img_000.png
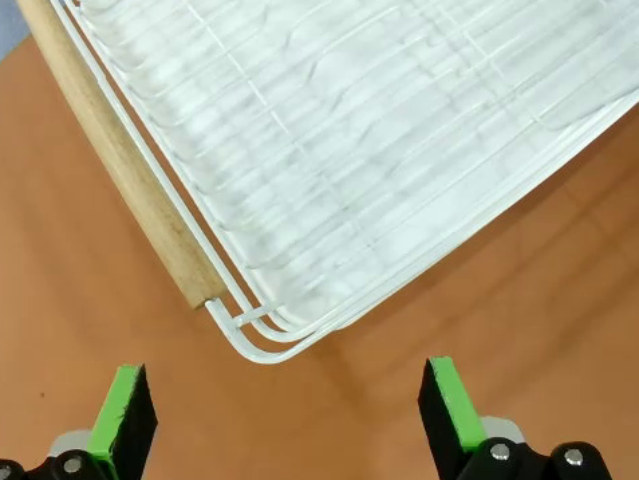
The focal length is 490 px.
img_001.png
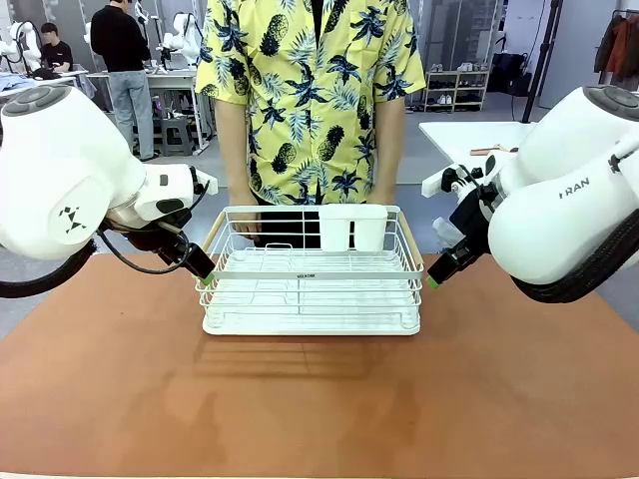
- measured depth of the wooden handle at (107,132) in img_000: 15.9 centimetres
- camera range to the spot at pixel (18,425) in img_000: 28.2 centimetres
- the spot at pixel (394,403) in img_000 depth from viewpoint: 27.9 centimetres
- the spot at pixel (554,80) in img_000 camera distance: 29.3 centimetres
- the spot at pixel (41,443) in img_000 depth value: 28.0 centimetres
